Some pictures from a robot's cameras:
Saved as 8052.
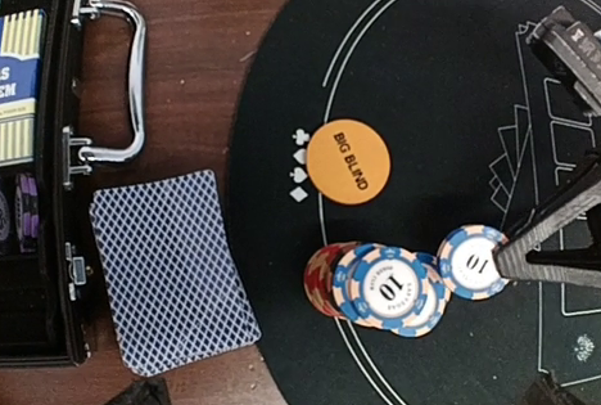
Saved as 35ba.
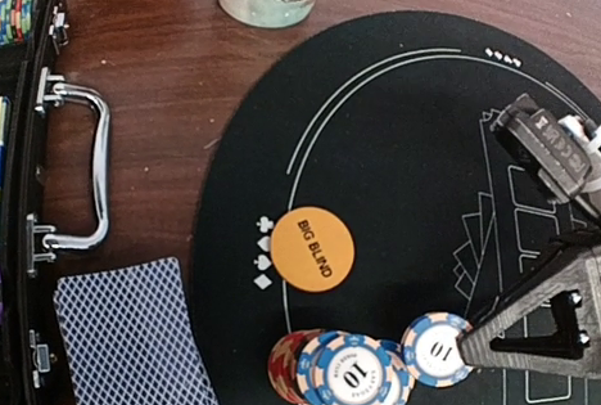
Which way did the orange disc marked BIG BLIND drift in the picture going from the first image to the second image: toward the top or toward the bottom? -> toward the bottom
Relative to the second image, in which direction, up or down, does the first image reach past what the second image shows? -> down
